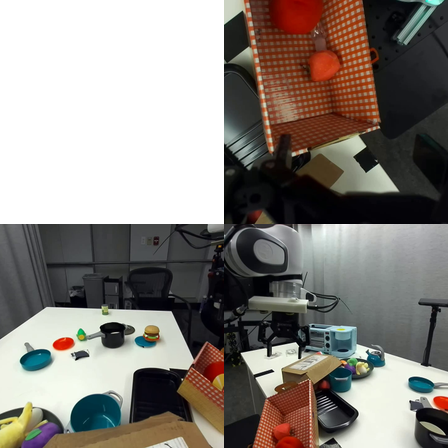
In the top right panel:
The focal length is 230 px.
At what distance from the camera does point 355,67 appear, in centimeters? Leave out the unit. 38.2
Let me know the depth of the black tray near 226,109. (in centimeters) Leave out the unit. 39.6
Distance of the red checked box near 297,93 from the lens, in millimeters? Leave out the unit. 400
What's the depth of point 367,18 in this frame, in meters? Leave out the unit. 0.452
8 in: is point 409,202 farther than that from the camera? no
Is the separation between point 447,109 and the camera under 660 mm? no
